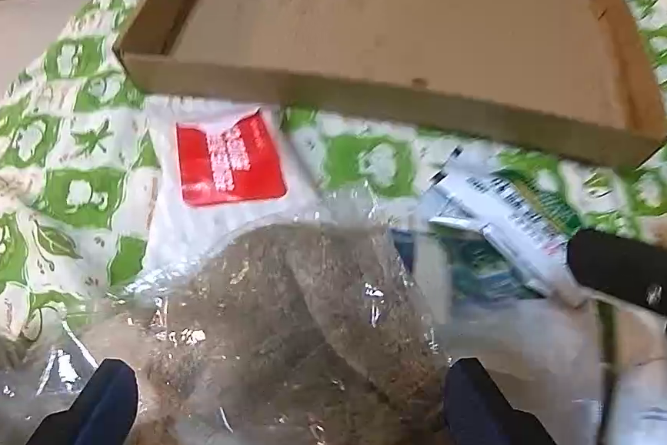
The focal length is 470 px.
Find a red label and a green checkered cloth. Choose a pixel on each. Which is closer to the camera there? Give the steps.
Red label: pixel (229, 164), depth ≈ 18.2 cm
Green checkered cloth: pixel (29, 164), depth ≈ 22.1 cm
Comparison: 18.2 < 22.1
Closer to the camera: red label
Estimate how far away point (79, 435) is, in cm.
8.0
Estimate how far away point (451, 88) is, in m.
0.247
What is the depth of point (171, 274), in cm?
15.1
